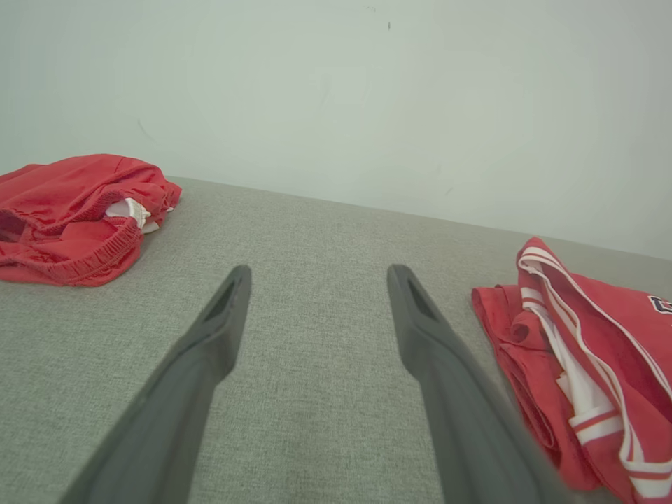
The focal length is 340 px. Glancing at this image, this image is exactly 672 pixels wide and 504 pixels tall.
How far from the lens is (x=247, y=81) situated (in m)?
0.566

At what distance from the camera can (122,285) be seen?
0.811 ft

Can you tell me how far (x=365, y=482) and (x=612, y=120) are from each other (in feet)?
2.409

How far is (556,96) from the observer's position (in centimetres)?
59.1

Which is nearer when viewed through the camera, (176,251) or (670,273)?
(176,251)

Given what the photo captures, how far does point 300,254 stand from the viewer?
32.1 cm

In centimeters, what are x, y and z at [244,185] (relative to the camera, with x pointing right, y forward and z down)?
(-17.4, 64.8, -12.7)

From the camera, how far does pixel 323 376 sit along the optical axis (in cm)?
21.3

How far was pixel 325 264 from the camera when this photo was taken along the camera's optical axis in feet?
1.027

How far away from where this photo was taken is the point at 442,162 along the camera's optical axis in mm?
639

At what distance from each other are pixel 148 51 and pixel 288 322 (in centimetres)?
55.4

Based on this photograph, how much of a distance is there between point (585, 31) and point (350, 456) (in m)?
0.707

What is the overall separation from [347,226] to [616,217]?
0.627 meters

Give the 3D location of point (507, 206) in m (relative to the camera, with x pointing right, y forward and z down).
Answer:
(0.336, 0.682, -0.088)

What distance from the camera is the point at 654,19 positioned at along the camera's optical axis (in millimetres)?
543

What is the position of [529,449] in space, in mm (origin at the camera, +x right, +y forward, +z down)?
(33, 57, 34)

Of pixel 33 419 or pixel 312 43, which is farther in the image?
pixel 312 43

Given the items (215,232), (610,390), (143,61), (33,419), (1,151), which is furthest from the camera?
(1,151)

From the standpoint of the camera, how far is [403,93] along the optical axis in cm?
58.3

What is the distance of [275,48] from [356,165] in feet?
0.765

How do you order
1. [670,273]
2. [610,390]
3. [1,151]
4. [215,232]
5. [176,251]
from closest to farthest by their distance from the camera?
1. [610,390]
2. [176,251]
3. [215,232]
4. [670,273]
5. [1,151]

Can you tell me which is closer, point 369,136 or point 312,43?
point 312,43

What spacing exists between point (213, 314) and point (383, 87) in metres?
0.583
